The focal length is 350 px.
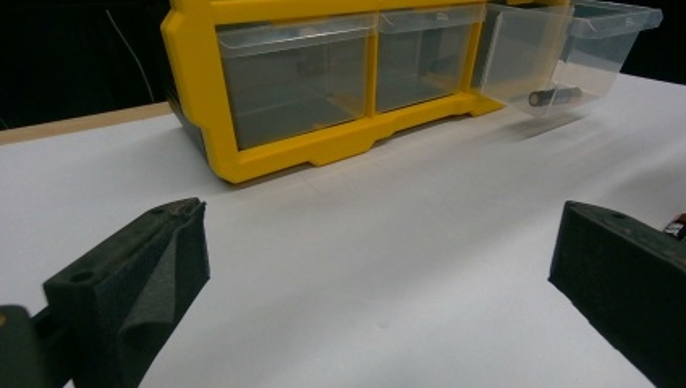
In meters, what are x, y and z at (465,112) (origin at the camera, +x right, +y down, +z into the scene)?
(0.130, -0.088, 0.374)

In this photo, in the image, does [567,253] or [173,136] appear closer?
[567,253]

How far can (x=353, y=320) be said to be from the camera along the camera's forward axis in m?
0.164

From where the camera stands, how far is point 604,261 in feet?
0.239

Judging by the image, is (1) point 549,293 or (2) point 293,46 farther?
(2) point 293,46

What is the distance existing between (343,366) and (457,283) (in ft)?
0.244

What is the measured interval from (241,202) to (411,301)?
0.133 meters

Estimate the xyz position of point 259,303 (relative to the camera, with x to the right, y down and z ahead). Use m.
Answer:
(-0.041, 0.053, 0.172)

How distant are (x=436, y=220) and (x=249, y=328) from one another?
0.130 metres

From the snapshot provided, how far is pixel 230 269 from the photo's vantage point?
0.625 ft

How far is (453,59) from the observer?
0.322 metres

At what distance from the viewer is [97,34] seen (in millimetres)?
905

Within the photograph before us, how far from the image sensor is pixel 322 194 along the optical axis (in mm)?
250

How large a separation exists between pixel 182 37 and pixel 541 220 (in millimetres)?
239

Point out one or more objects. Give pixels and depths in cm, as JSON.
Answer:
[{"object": "small dark cylinder", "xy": [555, 96], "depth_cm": 30.5}]

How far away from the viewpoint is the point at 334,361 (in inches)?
5.77

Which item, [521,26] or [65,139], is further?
[65,139]

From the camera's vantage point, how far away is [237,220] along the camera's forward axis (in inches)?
8.86
